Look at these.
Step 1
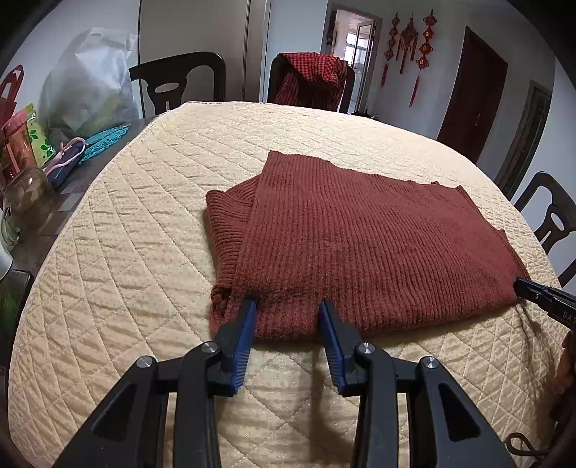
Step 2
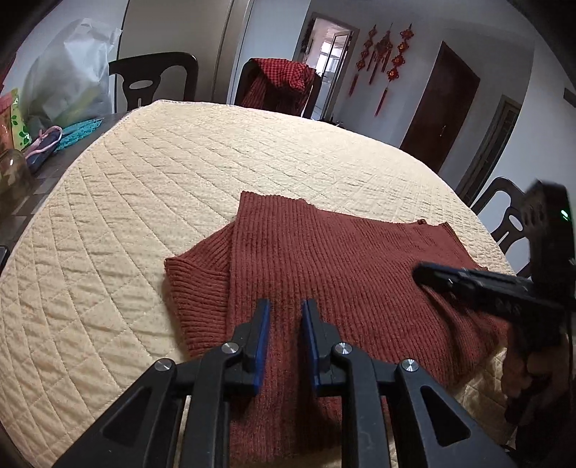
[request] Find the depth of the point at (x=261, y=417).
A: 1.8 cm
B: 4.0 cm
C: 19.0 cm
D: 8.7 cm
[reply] D: 8.7 cm
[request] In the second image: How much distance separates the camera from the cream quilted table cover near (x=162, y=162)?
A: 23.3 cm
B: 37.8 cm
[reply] A: 23.3 cm
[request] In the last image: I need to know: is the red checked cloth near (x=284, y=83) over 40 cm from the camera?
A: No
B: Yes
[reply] B: Yes
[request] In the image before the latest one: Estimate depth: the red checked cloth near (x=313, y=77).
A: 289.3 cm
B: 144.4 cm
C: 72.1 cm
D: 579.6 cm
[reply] C: 72.1 cm
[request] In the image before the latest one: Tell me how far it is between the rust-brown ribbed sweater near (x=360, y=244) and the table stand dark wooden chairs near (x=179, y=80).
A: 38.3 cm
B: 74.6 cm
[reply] B: 74.6 cm
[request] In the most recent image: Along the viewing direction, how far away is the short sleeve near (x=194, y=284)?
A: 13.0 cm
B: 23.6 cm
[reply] A: 13.0 cm
